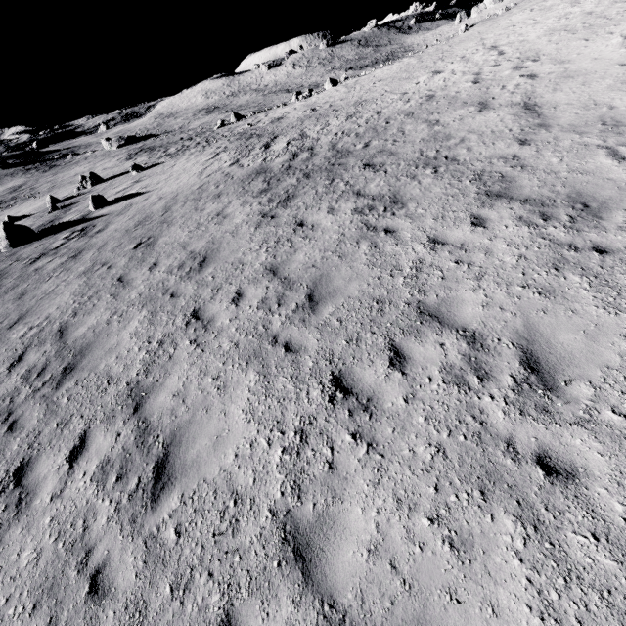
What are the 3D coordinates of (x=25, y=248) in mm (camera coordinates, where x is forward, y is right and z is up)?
(14602, -13392, 2989)

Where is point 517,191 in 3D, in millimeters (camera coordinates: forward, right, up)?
(7492, 4905, 2915)

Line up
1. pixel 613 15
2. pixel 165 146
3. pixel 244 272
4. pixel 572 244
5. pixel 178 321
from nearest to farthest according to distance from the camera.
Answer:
pixel 572 244
pixel 178 321
pixel 244 272
pixel 613 15
pixel 165 146

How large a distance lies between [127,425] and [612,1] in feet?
85.1

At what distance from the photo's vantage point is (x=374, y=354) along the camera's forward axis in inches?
213

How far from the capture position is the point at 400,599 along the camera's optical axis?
3238 mm

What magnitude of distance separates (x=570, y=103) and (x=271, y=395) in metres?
12.8

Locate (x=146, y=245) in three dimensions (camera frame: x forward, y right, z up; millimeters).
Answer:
(11383, -6065, 2472)

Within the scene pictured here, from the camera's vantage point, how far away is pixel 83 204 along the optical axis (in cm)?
2075

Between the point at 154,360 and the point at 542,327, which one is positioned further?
the point at 154,360

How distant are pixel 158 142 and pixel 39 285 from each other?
53.5 meters

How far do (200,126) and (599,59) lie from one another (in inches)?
2393

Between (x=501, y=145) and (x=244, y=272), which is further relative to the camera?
(x=501, y=145)

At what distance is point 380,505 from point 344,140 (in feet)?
49.8

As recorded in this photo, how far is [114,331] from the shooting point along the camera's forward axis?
7770 millimetres

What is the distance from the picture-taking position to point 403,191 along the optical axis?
360 inches

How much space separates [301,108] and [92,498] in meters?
33.1

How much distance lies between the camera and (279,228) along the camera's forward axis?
31.5 feet

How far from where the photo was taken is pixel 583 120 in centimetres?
889

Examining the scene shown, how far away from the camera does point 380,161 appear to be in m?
11.3

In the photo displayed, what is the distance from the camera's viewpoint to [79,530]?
15.0ft

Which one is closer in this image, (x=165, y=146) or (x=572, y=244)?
(x=572, y=244)

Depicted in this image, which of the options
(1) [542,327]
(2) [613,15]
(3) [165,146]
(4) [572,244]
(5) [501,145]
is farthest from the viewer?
(3) [165,146]
